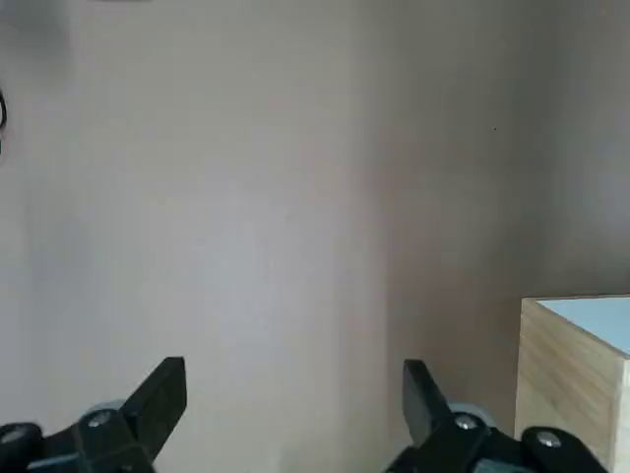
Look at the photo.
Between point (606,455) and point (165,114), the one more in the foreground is point (606,455).
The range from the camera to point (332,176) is 0.573 m.
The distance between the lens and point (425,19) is 0.533 m.
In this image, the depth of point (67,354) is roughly 0.627 m.
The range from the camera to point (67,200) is 0.583 m.
